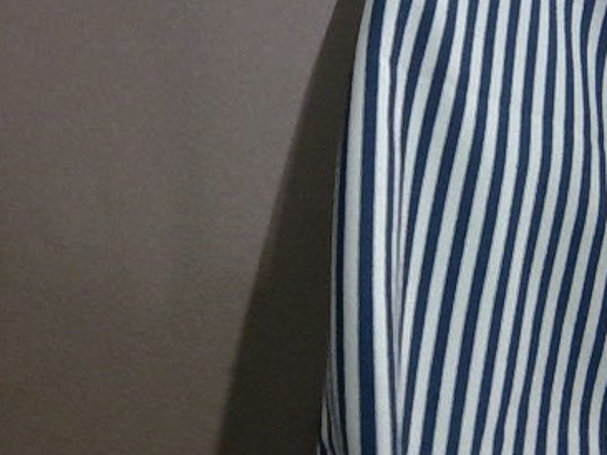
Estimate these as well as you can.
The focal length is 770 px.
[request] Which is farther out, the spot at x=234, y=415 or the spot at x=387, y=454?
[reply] The spot at x=234, y=415
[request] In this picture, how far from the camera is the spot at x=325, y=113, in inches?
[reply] 7.2 inches
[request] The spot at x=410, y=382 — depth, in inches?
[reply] 7.2 inches
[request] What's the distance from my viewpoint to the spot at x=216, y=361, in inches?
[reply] 6.7 inches
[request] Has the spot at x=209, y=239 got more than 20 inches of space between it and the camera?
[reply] No
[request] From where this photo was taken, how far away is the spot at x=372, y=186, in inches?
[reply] 6.5 inches
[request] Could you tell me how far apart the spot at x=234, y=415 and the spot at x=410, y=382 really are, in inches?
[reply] 1.7 inches
